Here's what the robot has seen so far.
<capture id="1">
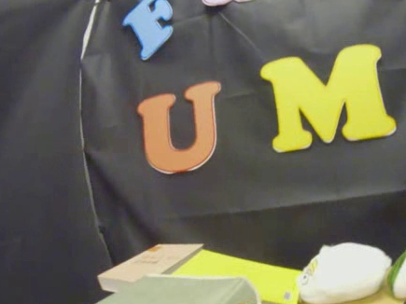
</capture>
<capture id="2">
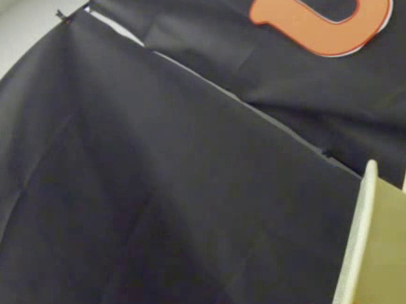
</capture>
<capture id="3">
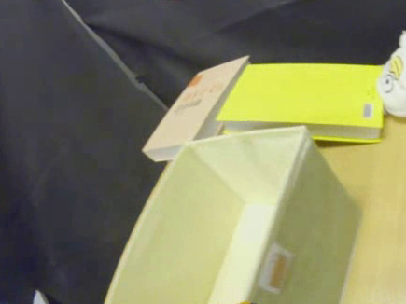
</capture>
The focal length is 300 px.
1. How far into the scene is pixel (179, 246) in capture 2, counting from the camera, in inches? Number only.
31.8
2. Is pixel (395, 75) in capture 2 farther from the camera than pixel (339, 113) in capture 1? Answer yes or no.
No.
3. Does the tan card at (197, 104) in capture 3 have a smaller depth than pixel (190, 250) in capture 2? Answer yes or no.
Yes.
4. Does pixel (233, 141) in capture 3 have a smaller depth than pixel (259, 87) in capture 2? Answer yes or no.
Yes.
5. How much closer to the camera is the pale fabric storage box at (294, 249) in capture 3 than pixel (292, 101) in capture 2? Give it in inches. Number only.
22.0
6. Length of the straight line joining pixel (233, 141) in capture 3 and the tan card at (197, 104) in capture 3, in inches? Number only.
10.2
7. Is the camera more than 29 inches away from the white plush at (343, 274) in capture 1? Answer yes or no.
No.
